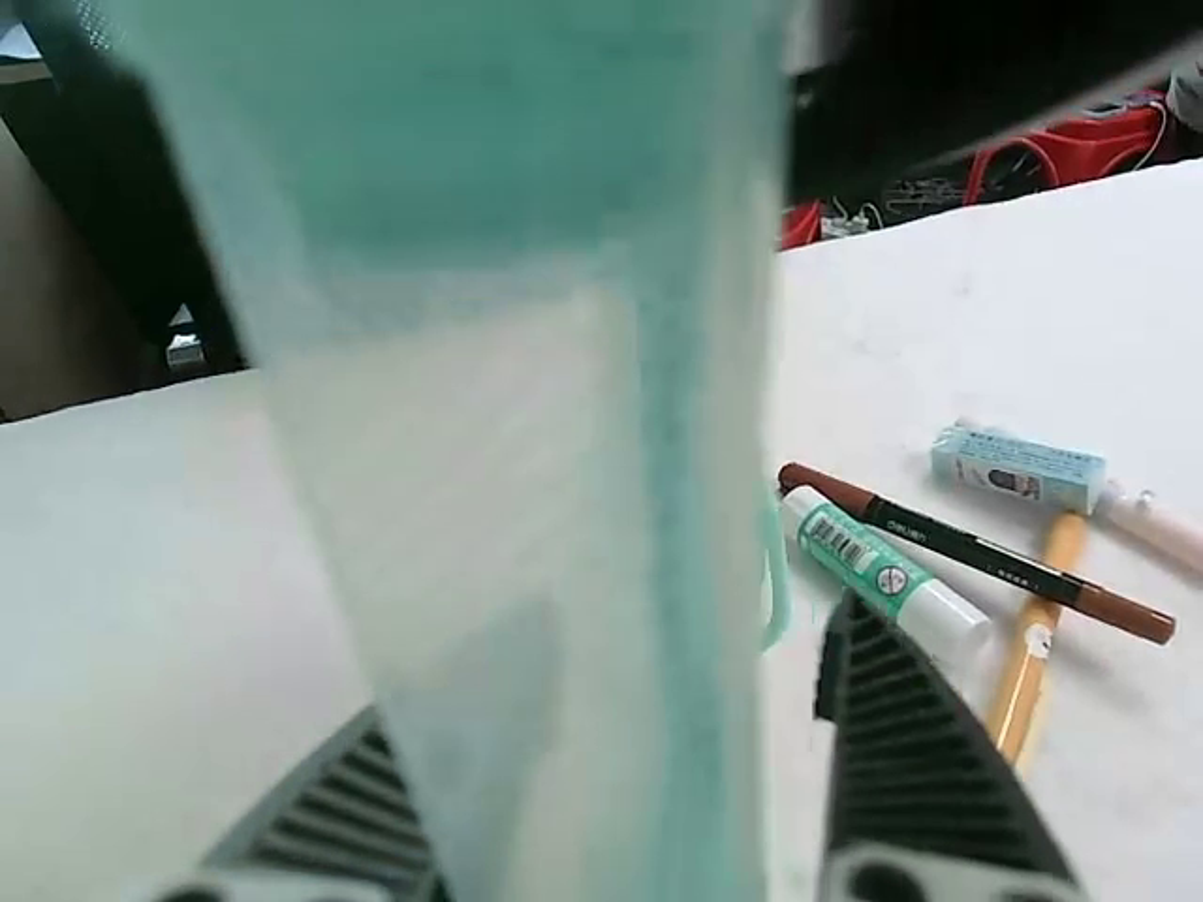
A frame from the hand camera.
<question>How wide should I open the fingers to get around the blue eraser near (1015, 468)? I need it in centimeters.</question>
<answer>I'd estimate 1.9 centimeters.</answer>
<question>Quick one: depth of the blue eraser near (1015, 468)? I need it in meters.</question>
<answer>Maybe 0.293 meters.</answer>
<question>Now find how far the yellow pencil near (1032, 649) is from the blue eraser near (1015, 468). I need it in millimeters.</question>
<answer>The distance is about 72 millimeters.</answer>
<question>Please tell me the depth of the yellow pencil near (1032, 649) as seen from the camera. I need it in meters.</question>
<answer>Maybe 0.244 meters.</answer>
